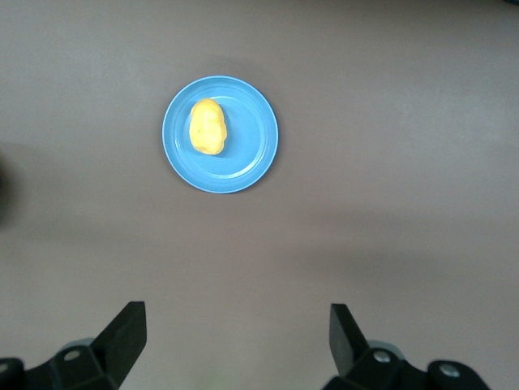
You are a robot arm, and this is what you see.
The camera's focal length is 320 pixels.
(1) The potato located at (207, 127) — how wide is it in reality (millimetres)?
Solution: 59mm
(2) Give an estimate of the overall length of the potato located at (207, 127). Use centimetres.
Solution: 8.9cm
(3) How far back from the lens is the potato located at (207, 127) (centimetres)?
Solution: 51.0cm
